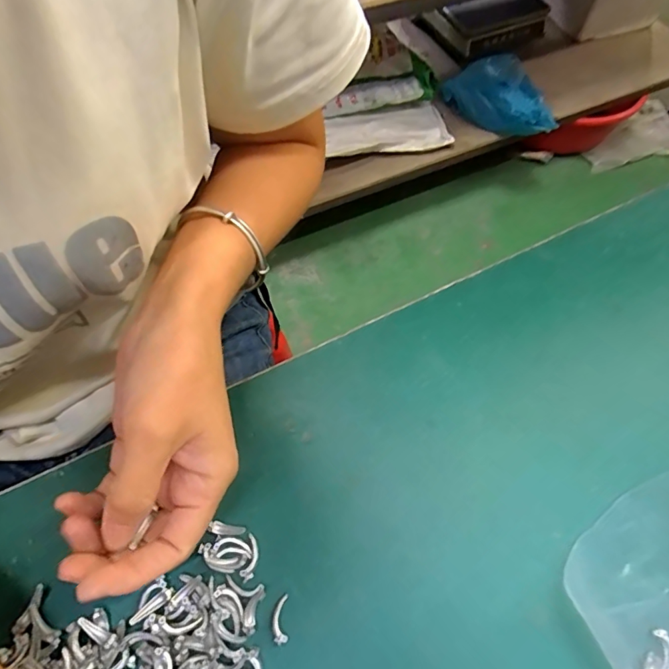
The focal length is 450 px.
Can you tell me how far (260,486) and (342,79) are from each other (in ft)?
0.782

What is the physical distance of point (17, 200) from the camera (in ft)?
0.599

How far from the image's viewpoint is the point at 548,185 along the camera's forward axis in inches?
53.11

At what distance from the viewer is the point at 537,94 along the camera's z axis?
1100 mm

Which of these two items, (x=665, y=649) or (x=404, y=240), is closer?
(x=665, y=649)

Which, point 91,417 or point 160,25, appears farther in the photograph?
point 91,417

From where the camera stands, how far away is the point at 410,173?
1145 mm

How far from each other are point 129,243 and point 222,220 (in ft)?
0.201

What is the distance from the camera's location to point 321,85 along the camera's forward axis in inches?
10.39

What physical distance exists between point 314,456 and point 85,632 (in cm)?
13.2

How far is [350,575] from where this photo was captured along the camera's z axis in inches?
9.08

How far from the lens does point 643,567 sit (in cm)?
23.5

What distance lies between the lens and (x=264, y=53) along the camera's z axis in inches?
9.08

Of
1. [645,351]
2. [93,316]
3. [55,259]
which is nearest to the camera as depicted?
[55,259]

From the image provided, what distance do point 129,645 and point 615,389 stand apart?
1.006ft

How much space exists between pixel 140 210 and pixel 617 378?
0.302m

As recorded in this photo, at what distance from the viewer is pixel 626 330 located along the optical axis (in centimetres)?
31.1

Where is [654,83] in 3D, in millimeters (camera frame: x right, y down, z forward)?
(883, -692, 1251)

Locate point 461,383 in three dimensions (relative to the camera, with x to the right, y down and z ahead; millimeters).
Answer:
(80, 31, 286)

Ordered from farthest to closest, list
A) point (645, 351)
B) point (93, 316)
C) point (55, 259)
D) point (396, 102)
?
point (396, 102), point (645, 351), point (93, 316), point (55, 259)

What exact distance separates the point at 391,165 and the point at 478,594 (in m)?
1.031

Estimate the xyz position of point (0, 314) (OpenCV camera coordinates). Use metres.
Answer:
(-0.154, -0.009, 0.208)

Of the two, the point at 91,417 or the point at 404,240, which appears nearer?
the point at 91,417
